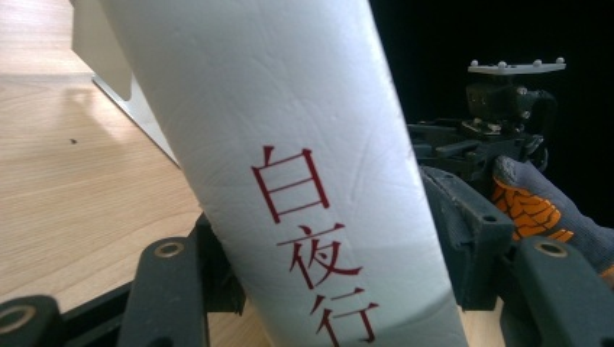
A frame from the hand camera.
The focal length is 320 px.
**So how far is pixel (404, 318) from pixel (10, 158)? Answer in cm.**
23.8

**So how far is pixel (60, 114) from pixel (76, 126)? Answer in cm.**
1.5

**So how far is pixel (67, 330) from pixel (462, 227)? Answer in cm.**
8.5

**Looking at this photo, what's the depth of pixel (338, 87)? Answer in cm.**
5.3

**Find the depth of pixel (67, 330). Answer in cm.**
5.6

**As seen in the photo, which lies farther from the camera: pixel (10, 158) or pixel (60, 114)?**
pixel (60, 114)

